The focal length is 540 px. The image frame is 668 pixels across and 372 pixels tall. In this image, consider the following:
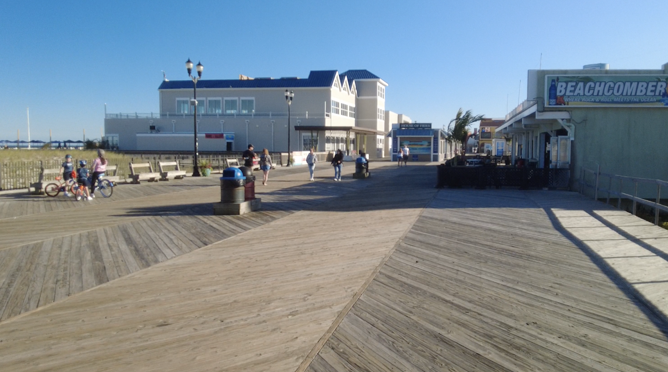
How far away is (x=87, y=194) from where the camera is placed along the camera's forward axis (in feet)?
53.8

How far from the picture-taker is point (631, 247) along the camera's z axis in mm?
8407

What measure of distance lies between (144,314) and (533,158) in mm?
27506

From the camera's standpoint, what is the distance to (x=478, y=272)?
23.1 ft

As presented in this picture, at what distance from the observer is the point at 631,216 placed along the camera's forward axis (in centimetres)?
1166

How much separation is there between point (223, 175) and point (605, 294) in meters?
9.00

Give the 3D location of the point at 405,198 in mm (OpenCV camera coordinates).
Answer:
(2121, 356, 15799)

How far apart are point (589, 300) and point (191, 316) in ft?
14.0

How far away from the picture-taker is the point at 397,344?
181 inches

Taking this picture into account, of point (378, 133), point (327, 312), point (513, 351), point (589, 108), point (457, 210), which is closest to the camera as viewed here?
point (513, 351)

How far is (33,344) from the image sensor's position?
493 centimetres

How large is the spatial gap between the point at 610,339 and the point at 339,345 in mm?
2433

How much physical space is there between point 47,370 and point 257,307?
1979 mm

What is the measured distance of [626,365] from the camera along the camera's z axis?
4.12 m

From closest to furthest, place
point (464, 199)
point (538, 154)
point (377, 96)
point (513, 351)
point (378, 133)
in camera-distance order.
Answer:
point (513, 351)
point (464, 199)
point (538, 154)
point (378, 133)
point (377, 96)

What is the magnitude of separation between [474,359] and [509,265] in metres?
3.38

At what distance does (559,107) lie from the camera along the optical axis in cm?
1934

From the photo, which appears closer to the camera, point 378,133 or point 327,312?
point 327,312

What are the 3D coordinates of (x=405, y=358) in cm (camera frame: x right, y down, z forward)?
(58, 140, 434)

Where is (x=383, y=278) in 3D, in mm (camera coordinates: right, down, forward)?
(618, 1146, 6637)

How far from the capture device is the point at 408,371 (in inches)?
162

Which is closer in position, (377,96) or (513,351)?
(513,351)
